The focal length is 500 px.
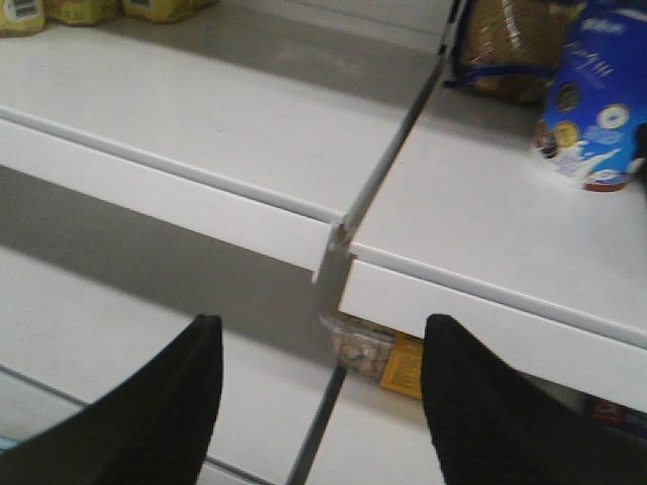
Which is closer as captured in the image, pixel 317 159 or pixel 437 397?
pixel 437 397

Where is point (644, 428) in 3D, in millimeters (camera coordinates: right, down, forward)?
(329, 208, 515)

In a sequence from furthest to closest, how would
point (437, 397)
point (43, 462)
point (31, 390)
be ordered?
point (31, 390) → point (437, 397) → point (43, 462)

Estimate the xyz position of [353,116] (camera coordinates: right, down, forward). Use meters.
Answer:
(0.023, -0.087, 0.389)

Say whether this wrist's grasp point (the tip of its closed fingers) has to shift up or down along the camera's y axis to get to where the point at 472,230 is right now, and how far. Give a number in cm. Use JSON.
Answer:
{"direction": "up", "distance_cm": 2.8}

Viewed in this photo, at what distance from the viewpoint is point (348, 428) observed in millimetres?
507

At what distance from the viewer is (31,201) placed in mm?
741

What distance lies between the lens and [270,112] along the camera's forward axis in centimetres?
37.2

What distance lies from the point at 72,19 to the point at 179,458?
0.484m

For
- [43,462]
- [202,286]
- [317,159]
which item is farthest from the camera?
[202,286]

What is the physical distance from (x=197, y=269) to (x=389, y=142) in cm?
39.9

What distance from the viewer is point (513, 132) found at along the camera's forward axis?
15.70 inches

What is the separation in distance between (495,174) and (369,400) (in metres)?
0.306

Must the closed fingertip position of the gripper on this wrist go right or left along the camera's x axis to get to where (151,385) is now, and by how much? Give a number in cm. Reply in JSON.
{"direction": "left", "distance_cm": 2.9}

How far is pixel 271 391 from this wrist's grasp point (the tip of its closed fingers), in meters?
0.442

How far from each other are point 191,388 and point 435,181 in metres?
0.253

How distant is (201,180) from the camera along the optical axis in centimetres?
29.3

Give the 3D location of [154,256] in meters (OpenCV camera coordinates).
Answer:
(-0.233, 0.040, 0.682)

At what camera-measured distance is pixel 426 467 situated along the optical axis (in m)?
0.484

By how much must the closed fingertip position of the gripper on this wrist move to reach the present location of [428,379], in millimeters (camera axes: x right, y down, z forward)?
(24, 5, -6)

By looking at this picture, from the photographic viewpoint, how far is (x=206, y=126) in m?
0.339

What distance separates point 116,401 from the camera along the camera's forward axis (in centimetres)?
7.8

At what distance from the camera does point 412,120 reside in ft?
1.372

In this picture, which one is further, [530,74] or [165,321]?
[165,321]

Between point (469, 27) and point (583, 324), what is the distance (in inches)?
11.82

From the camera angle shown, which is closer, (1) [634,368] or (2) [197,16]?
(1) [634,368]
